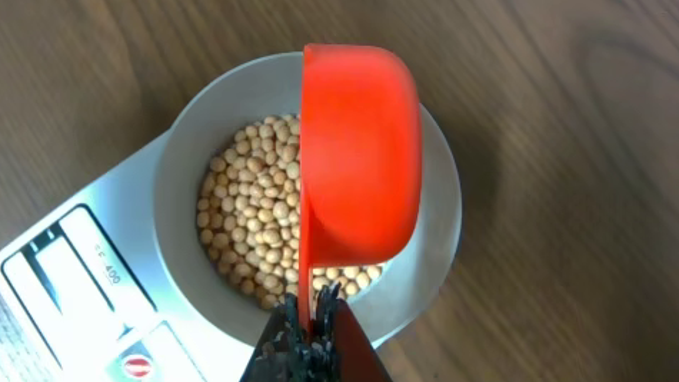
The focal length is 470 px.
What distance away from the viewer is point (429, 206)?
19.9cm

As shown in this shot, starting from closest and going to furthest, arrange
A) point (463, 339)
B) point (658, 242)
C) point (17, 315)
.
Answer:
point (17, 315), point (463, 339), point (658, 242)

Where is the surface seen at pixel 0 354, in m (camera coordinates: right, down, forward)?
(-0.176, 0.085, 0.227)

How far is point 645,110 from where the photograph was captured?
0.30 meters

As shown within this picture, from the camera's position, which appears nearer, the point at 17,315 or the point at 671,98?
the point at 17,315

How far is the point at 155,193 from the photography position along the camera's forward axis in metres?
0.17

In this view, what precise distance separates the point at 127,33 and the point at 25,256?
139 mm

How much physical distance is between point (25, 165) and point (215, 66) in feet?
0.40

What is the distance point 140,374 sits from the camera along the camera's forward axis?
219 millimetres

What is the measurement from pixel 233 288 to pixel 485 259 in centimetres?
14.4

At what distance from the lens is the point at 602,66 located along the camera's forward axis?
0.988 feet

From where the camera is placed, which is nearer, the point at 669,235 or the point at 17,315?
the point at 17,315

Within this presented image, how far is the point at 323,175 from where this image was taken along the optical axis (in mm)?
94

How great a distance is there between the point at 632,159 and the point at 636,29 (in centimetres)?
8.7

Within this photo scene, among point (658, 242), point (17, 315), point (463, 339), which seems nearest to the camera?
point (17, 315)

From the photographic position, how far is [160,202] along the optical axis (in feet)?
0.57

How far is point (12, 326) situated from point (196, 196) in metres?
0.13

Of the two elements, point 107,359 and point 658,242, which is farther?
point 658,242

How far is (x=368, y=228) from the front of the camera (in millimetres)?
98

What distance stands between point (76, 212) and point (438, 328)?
0.656 feet

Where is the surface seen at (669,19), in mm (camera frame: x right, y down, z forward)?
(212, -111, 313)

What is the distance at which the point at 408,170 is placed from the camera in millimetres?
98

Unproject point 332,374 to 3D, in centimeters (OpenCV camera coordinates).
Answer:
(-0.1, 2.7, 6.8)
